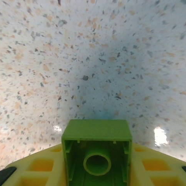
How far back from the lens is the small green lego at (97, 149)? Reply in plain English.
Along the camera's viewing axis, the small green lego at (97, 149) is 75 millimeters out.
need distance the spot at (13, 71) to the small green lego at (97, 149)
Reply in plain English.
The estimated distance from the small green lego at (97, 149) to the spot at (13, 71) is 78 millimeters.
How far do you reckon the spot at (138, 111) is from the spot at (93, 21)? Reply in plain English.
The real-world distance between the spot at (138, 111) and the spot at (93, 21) is approximately 63 millimeters.
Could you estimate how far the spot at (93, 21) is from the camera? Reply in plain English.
In this image, the depth of the spot at (93, 21) is roughly 91 millimeters.
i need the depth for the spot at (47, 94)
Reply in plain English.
The picture puts the spot at (47, 94) at a depth of 105 millimeters.
